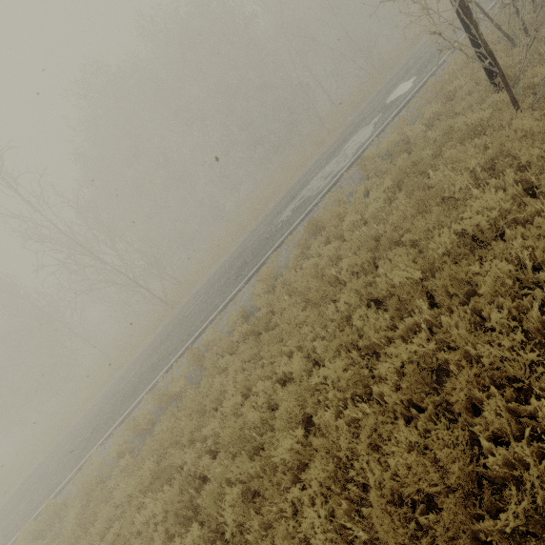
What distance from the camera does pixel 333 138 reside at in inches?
847

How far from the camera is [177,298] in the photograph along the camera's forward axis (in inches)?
876

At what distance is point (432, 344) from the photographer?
3.90 metres

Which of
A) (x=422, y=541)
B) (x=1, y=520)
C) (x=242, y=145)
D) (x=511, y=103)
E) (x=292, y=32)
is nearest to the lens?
(x=422, y=541)

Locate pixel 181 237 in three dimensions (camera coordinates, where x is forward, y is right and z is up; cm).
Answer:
(3280, -955, 360)

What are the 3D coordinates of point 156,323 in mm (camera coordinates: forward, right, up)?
(21791, -8144, -3647)

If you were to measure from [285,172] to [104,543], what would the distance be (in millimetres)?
24300

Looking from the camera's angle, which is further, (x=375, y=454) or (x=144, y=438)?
(x=144, y=438)

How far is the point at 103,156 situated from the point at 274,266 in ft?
89.8

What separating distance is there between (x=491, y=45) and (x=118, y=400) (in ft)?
67.2

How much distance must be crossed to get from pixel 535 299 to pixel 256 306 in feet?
25.6

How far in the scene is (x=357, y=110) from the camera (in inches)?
879

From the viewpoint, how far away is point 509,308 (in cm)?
387

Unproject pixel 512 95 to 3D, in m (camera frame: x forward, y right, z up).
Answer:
(6.28, 5.00, 3.67)

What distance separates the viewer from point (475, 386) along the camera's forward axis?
11.3 feet

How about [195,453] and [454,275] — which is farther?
[195,453]

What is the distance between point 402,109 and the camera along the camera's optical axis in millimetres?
13829

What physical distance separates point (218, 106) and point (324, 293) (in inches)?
1066

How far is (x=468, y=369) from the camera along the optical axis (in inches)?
131

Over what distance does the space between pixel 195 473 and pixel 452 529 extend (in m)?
5.37

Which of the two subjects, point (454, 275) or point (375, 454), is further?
point (454, 275)

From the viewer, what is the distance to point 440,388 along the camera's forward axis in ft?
13.1

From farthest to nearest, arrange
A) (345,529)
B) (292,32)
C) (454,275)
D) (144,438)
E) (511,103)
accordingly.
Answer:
(292,32) > (144,438) > (511,103) > (454,275) > (345,529)
